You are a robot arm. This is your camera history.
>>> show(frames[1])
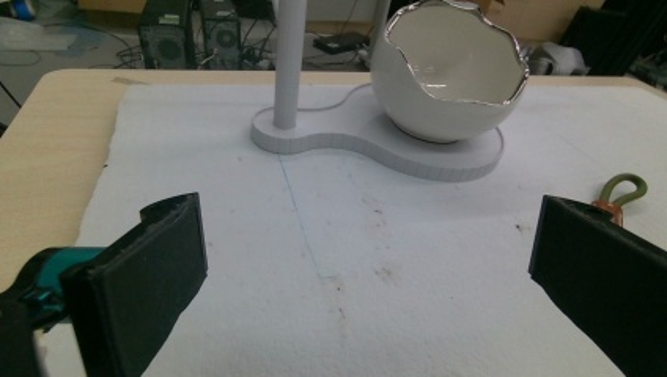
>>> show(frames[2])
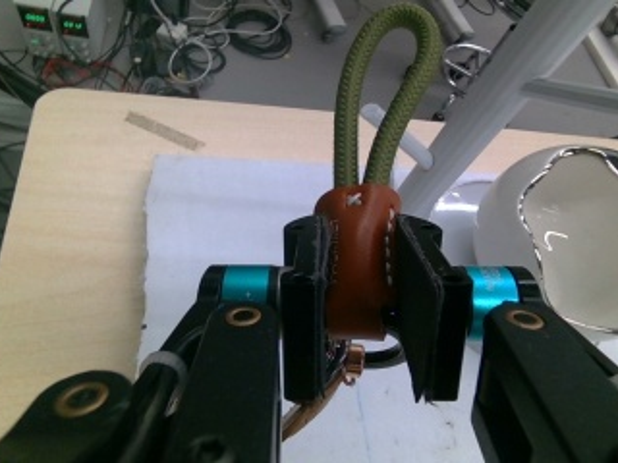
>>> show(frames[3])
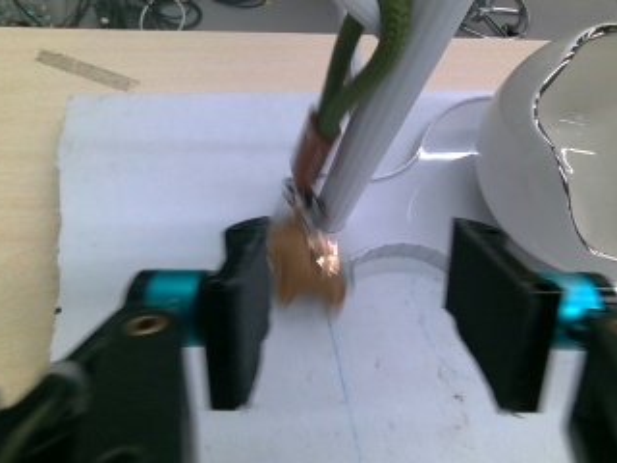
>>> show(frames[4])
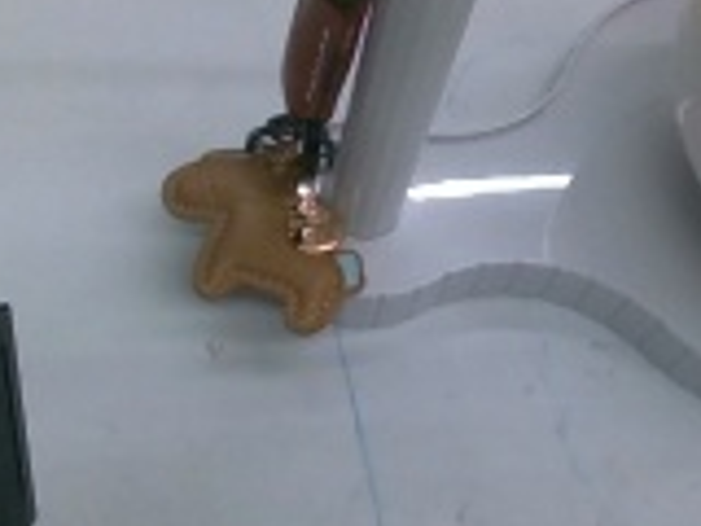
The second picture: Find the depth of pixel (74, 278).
11.1in
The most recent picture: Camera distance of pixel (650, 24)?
12.4in
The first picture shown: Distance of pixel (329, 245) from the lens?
9.0in
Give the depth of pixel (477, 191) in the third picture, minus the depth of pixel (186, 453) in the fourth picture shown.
1.5in
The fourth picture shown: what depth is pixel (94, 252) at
9.9in
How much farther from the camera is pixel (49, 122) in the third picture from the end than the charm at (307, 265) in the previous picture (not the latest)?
4.6in
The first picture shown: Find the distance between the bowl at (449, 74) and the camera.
14.0in
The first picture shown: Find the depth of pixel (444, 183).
11.8in
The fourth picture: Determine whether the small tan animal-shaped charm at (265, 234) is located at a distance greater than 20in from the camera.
no
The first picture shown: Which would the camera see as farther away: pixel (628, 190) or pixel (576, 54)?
pixel (576, 54)
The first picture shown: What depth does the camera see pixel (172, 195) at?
9.6in
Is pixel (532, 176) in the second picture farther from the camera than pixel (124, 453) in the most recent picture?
yes
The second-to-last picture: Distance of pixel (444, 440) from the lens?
8.2in
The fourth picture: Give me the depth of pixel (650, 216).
10.6in
